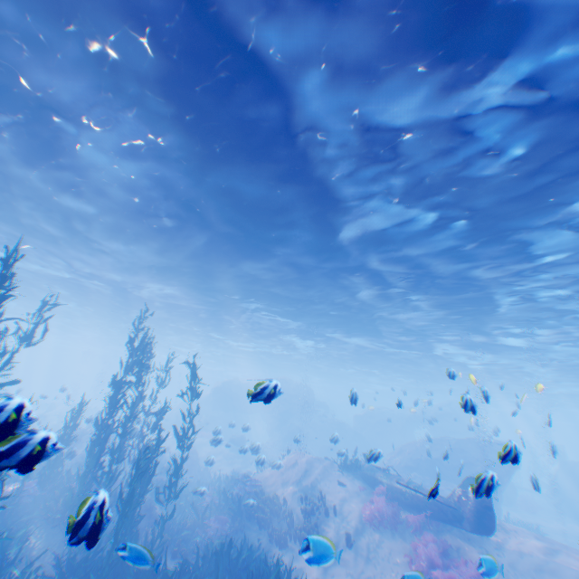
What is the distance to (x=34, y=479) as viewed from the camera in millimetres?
12102

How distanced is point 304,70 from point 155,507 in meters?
16.8

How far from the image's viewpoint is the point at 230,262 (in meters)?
15.9

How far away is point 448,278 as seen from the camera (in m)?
14.2

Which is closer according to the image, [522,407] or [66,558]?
[66,558]

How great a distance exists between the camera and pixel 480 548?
10.9m

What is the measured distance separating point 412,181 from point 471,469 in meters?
25.3

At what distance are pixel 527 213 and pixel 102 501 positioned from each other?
12865 mm

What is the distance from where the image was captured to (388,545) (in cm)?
1174

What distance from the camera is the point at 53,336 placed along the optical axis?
2112 inches

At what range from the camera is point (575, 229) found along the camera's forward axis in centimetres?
995

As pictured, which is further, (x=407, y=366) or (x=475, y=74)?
(x=407, y=366)

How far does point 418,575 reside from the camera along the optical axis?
19.4 feet

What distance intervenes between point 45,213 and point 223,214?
9133mm

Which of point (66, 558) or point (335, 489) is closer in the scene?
point (66, 558)

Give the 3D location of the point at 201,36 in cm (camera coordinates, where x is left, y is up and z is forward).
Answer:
(189, 543, 621)

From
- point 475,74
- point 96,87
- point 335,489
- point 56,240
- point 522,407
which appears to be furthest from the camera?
point 522,407

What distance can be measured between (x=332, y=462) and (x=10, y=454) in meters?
17.6

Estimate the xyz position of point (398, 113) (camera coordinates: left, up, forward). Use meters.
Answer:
(-2.69, 4.34, 7.14)

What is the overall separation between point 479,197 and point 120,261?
1866 cm

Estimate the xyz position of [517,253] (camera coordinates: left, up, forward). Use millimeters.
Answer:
(-9185, 1437, 11641)

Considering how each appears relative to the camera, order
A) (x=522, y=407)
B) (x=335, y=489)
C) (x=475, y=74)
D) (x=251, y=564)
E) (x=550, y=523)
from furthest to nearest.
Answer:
(x=522, y=407), (x=550, y=523), (x=335, y=489), (x=251, y=564), (x=475, y=74)

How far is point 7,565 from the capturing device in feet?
26.1
